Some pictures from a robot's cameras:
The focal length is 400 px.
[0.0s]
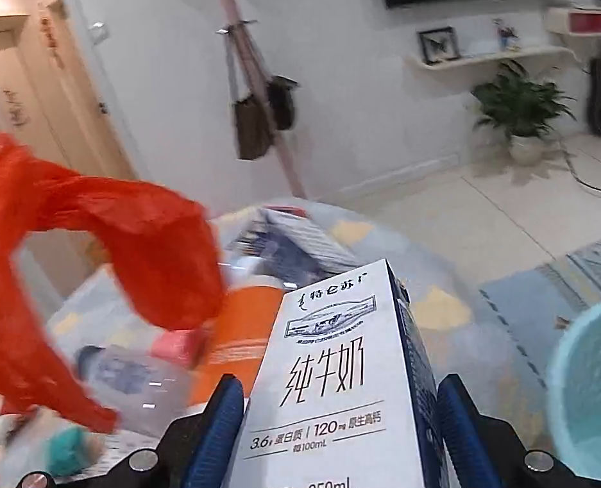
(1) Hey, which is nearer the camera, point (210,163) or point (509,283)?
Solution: point (509,283)
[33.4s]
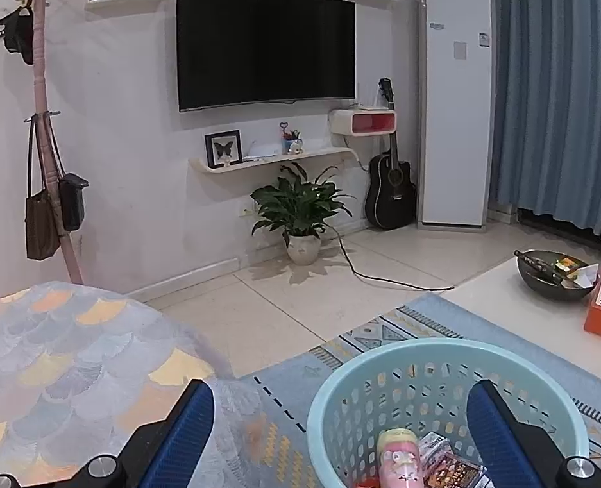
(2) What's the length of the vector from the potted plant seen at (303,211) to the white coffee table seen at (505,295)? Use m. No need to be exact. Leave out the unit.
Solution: 1.2
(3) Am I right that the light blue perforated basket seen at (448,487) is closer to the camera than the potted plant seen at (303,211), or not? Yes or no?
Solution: Yes
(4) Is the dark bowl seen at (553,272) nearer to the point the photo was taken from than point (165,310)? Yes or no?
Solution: Yes
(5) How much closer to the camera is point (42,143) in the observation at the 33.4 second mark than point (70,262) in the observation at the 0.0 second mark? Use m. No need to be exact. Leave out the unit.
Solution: 1.0
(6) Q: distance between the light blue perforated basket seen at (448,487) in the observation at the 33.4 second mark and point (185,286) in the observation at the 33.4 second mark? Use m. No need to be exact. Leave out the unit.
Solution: 1.8
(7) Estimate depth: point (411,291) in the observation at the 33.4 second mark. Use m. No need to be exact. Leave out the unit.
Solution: 1.9
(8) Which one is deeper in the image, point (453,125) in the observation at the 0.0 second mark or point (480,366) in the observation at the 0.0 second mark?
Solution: point (453,125) in the observation at the 0.0 second mark
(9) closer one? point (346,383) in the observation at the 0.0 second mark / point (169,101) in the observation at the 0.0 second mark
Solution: point (346,383) in the observation at the 0.0 second mark
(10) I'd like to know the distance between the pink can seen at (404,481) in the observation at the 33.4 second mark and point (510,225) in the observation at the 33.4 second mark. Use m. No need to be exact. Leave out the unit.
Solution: 2.7
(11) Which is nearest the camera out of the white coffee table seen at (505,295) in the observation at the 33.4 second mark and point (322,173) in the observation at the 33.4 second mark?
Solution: white coffee table seen at (505,295) in the observation at the 33.4 second mark
